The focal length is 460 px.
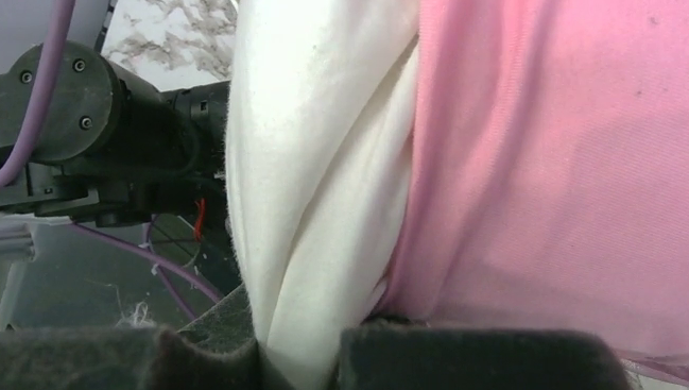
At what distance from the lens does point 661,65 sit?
83mm

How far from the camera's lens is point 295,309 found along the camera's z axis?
7.7 cm

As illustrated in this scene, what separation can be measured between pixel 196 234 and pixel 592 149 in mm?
481

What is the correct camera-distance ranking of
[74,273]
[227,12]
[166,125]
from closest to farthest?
[166,125] < [227,12] < [74,273]

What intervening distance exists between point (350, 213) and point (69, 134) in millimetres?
188

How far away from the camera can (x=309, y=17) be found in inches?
2.93

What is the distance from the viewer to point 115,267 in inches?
23.14

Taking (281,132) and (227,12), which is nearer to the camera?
(281,132)

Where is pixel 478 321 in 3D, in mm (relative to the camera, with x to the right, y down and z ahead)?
(28, 27, 98)

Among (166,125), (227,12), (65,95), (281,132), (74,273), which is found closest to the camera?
(281,132)

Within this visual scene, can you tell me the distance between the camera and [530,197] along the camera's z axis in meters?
0.087

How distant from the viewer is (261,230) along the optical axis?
0.252 feet

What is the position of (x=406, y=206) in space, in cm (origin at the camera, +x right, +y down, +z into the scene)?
(1.1, 0.2, 8.2)

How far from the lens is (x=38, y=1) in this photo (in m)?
0.561

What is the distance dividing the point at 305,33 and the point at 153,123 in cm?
19.2

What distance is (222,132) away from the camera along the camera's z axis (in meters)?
0.275

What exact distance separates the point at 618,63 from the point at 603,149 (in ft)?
0.051

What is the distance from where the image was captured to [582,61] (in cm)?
8.3

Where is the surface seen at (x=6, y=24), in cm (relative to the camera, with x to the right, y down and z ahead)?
(-41.8, -21.0, 54.9)

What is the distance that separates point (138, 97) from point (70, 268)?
1.704 feet

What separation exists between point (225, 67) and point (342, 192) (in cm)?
45.6

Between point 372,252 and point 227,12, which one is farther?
point 227,12

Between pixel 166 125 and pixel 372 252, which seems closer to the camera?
pixel 372 252
